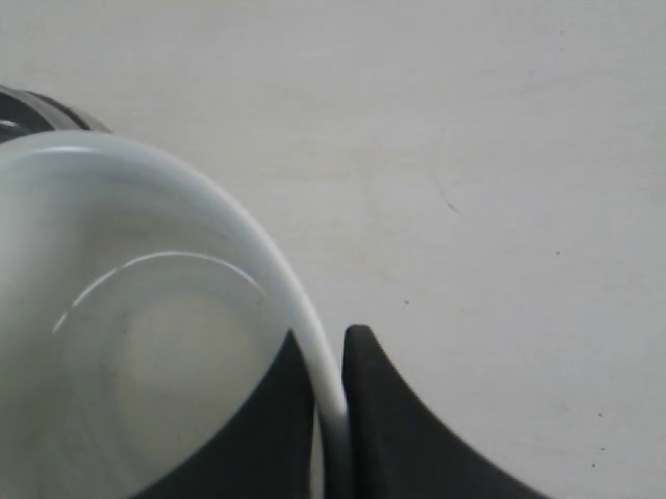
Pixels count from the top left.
(1) How far is point (185, 113) from where the picture was taken? Give it in cm.
Solution: 27.4
(2) Point (318, 311) is how far from the camera? Give it in cm.
Solution: 24.6
(3) what depth is point (365, 392) at
Give it in cm.
Solution: 8.6
